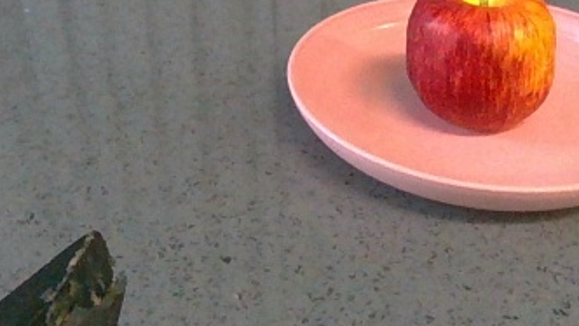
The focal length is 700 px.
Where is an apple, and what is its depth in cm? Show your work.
Location: (482, 40)
Opposite edges: (407, 55), (555, 55)
Size in pixels = 555 − 407 = 148 px
Physical size ≈ 6.6 cm
Distance from the camera = focal length × physical size / size in pixels = 700 × 6.6 / 148 = 31.2 cm
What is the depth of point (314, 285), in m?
0.25
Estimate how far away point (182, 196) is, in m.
0.30
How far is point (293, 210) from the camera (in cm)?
28.9
